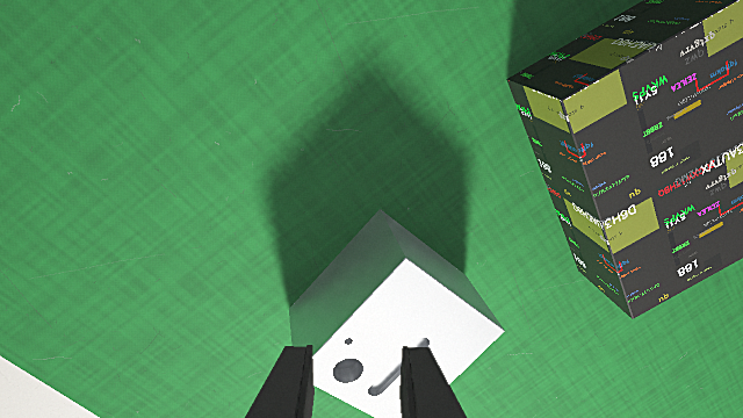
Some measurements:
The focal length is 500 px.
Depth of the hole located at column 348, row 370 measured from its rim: 1.3 centimeters
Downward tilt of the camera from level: 63°
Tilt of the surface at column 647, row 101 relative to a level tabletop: 0°
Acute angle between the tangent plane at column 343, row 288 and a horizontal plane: 90°
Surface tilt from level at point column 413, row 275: 0°
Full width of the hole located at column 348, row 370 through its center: 2.0 centimeters
